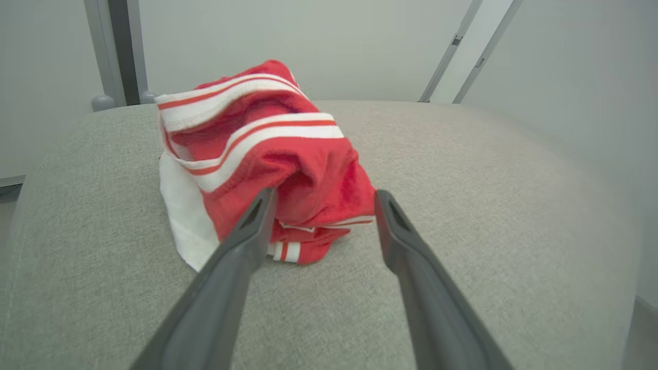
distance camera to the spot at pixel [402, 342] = 15.0cm
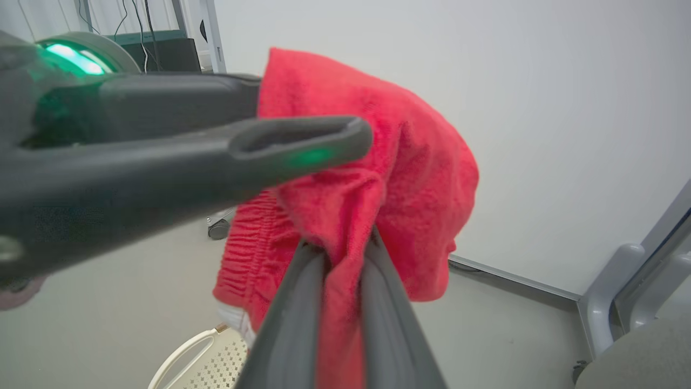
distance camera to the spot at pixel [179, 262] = 71.4cm
